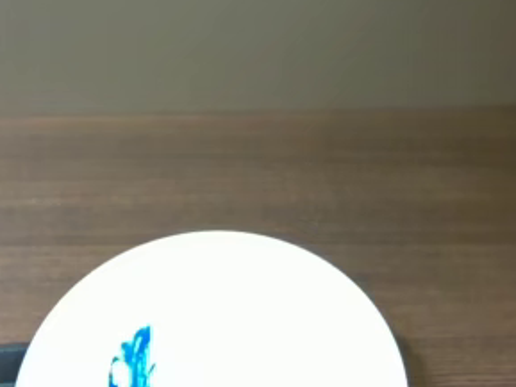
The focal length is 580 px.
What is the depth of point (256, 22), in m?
0.598
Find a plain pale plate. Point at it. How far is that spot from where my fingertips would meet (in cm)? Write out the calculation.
Where the fingertips would meet: pixel (254, 322), depth ≈ 9.5 cm
Plain pale plate: pixel (274, 352), depth ≈ 30.9 cm
Ahead = object depth - fingertip depth = 30.9 - 9.5 = 21.4 cm
Right of the fingertips ≈ 1.0 cm
Down from the fingertips ≈ 9.5 cm
Straight-line distance = sqrt(ahead^2 + right^2 + down^2) = sqrt(21.4^2 + 1.0^2 + 9.5^2) = 23.4 cm
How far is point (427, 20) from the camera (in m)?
0.612
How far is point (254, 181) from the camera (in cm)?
50.4
